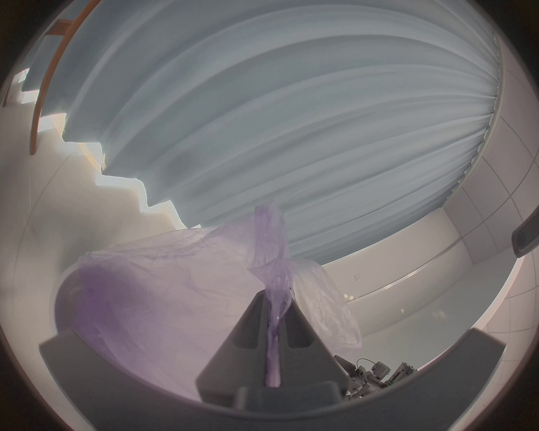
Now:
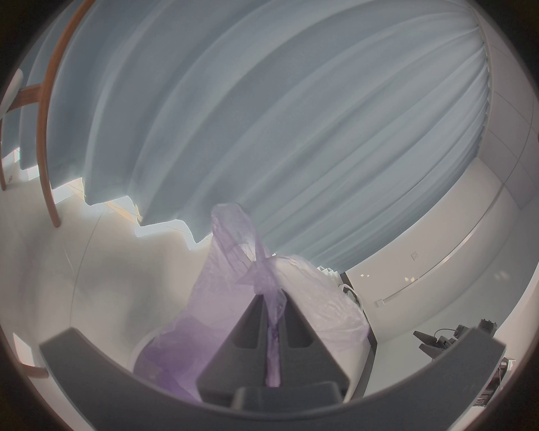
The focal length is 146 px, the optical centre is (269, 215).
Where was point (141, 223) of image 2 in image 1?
[103, 172]
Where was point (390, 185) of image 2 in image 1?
[344, 205]
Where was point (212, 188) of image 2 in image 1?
[177, 158]
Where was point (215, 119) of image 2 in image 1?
[196, 96]
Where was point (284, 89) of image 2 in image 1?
[267, 89]
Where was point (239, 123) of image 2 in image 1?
[217, 106]
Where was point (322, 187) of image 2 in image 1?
[278, 186]
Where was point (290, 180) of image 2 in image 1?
[250, 171]
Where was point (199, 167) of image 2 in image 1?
[170, 135]
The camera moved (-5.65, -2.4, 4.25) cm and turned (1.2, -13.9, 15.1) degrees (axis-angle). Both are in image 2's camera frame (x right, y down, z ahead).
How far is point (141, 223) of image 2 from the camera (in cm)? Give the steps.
Same point in image 1: (103, 172)
Lens distortion: too large to triangulate
Depth ≈ 38.7 cm
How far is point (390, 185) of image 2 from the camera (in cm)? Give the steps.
Same point in image 1: (344, 205)
Lens distortion: too large to triangulate
Depth ≈ 66.1 cm
